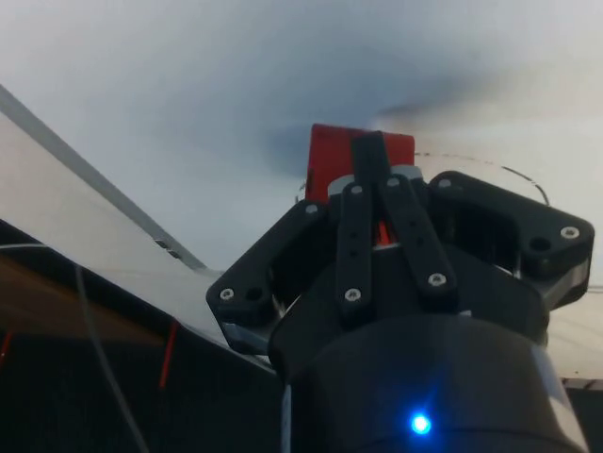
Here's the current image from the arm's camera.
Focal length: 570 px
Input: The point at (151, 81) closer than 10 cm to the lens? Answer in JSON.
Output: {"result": false}
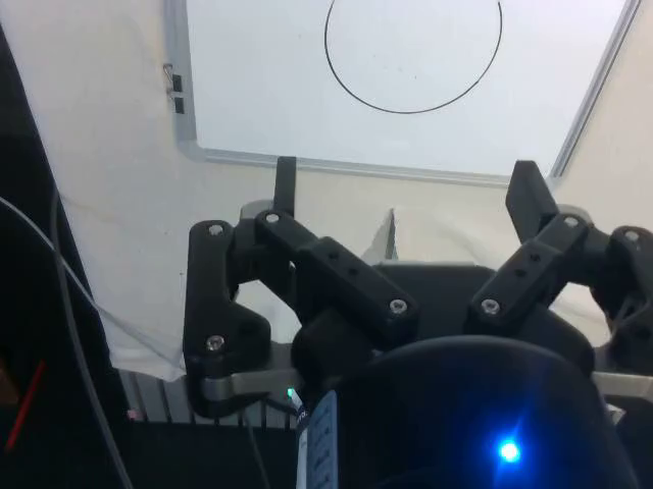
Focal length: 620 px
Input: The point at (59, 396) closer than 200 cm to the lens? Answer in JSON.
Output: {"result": true}
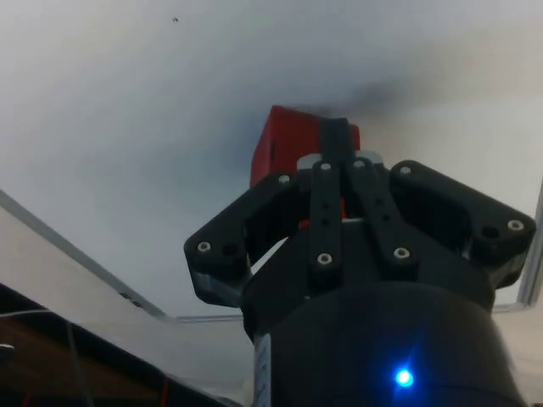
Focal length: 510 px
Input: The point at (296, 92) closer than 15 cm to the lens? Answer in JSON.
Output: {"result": false}
